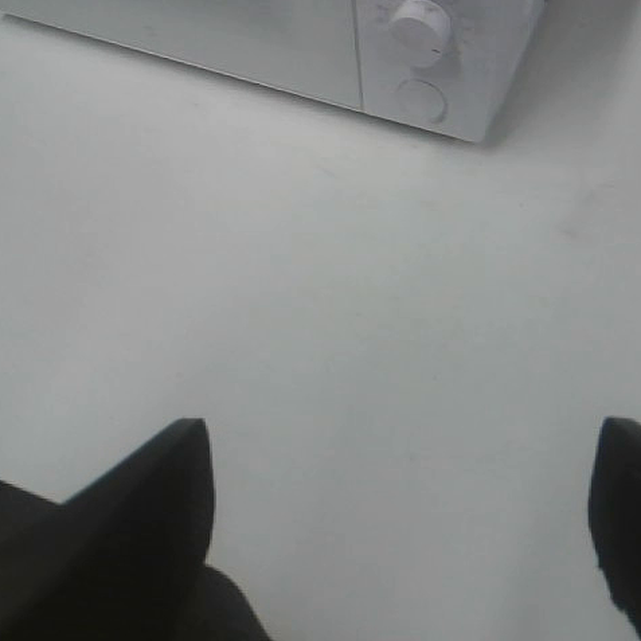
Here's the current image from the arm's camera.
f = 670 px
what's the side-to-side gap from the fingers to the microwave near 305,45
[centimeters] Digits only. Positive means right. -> -5.6
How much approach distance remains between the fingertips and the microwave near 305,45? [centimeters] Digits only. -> 39.0
